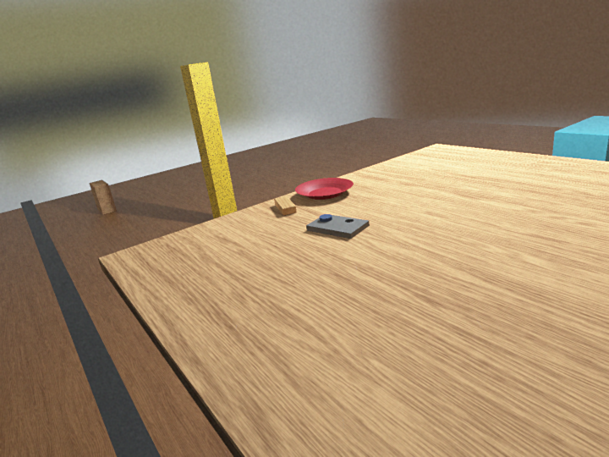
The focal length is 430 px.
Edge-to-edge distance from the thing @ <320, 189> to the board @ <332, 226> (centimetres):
11
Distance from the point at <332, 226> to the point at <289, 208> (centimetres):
17
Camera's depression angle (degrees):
22
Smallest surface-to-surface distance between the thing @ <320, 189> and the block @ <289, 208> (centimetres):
3
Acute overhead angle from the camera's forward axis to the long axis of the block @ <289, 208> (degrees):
14
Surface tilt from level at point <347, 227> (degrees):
2
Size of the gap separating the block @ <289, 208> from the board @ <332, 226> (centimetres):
9
